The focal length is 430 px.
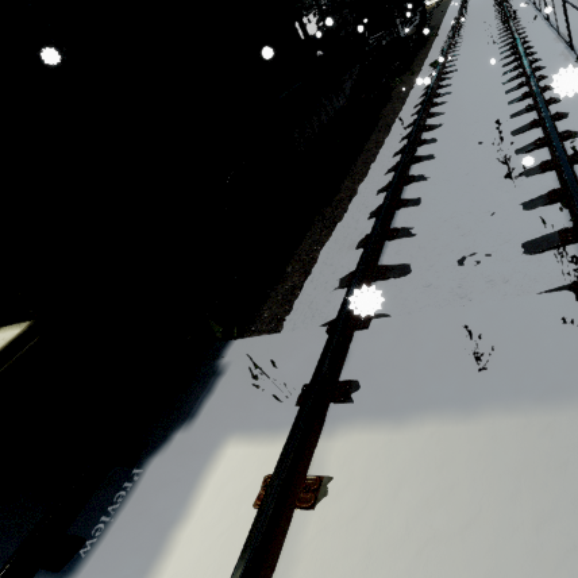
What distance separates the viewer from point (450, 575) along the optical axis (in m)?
2.11

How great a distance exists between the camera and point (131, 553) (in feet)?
10.7

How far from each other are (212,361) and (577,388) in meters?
3.29

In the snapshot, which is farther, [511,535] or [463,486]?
[463,486]

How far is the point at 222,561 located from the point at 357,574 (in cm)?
88

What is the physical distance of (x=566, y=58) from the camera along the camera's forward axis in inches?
287

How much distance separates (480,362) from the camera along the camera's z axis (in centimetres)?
292

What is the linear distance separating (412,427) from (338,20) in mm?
9619

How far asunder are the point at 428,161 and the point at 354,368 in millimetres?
4162

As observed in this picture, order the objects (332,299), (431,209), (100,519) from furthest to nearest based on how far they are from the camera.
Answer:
(431,209) → (332,299) → (100,519)

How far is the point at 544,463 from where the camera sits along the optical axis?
2.23 m

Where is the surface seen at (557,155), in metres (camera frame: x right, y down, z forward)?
(2.92, -1.45, 4.23)

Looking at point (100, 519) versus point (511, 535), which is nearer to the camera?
point (511, 535)

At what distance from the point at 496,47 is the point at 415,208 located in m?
8.88

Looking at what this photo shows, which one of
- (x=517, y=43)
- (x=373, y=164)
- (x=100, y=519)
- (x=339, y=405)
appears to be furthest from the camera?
(x=517, y=43)

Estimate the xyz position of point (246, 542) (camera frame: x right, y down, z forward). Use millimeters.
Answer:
(-205, 1358, 2611)

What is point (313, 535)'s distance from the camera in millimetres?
2630

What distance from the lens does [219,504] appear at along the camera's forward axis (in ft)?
10.4

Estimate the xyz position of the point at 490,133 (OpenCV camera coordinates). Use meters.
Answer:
(3.15, -2.43, 6.14)

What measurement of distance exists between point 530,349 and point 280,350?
2.21 m

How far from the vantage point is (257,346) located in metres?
4.46

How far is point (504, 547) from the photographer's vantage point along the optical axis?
6.77 ft

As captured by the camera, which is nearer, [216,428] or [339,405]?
[339,405]
